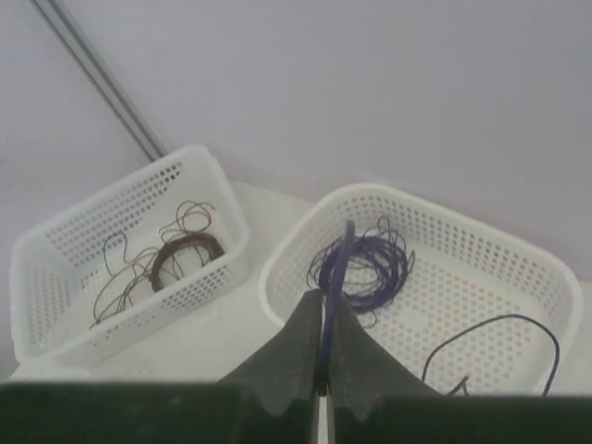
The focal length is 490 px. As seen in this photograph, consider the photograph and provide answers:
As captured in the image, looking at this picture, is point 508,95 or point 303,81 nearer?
point 508,95

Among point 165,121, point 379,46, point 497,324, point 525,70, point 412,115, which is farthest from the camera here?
point 165,121

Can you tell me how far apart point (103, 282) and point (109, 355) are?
0.486 ft

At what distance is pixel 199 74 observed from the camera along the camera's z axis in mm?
702

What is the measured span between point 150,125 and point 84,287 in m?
0.31

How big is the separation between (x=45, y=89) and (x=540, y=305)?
0.77 m

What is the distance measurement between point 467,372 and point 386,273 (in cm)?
17.3

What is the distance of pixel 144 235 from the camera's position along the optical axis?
2.793 feet

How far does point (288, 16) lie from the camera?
0.53 metres

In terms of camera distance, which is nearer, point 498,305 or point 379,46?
point 379,46

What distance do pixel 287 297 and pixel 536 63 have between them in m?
0.41

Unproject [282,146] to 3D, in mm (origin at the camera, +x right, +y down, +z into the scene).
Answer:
(-19, -110, 731)

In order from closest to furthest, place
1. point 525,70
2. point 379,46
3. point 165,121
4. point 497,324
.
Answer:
point 525,70 < point 379,46 < point 497,324 < point 165,121

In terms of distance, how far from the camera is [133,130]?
0.91m

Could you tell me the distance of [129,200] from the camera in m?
0.83

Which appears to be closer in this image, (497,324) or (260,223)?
(497,324)

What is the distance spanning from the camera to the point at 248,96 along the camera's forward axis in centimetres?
68.0

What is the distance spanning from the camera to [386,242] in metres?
0.69

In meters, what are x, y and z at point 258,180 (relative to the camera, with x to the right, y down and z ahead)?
(-0.063, -0.070, 0.855)

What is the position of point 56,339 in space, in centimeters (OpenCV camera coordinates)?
(-34.9, 17.3, 72.2)

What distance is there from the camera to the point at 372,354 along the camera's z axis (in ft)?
0.31

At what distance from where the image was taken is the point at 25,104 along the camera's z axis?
0.76m

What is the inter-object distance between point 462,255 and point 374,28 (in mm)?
314
